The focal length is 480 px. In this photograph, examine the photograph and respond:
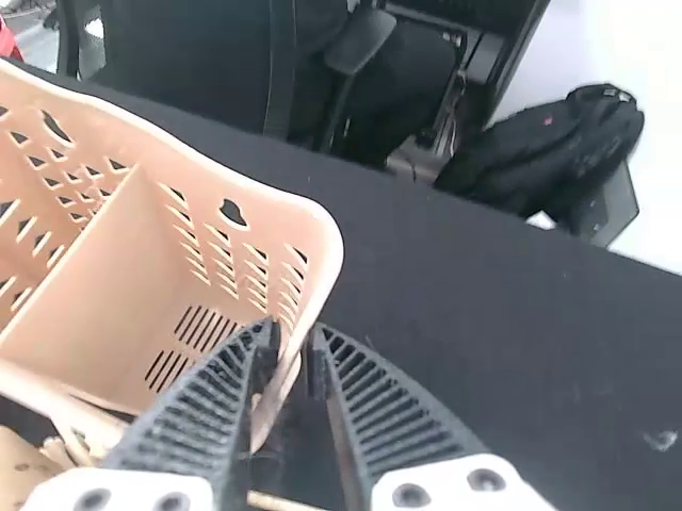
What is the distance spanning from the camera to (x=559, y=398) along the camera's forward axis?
312 mm

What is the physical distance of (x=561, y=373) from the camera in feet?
1.061

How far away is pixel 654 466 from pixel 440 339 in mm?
147

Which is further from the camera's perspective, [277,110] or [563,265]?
[277,110]

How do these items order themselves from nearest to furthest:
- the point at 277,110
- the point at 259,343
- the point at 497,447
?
the point at 259,343, the point at 497,447, the point at 277,110

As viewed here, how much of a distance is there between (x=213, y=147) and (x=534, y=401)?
31.4 centimetres

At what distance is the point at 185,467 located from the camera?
0.082 m

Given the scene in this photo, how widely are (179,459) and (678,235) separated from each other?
88.9 cm

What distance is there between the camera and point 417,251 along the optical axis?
0.372 meters

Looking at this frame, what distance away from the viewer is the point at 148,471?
3.15 inches

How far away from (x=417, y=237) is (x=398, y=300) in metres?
0.063

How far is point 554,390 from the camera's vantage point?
31.5 centimetres

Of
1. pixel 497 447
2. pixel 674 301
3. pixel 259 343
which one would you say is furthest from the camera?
pixel 674 301

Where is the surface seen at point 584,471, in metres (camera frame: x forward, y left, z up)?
(0.287, -0.148, -0.132)

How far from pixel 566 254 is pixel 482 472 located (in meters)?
0.354

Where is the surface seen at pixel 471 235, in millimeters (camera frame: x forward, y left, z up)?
(391, -110, 10)

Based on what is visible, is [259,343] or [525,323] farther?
[525,323]

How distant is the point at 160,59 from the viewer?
0.616m

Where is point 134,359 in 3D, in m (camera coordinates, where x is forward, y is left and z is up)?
(0.259, 0.106, -0.059)

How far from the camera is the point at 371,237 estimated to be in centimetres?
37.5

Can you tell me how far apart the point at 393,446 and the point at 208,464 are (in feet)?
0.106

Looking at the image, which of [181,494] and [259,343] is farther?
[259,343]

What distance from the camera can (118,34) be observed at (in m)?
0.607
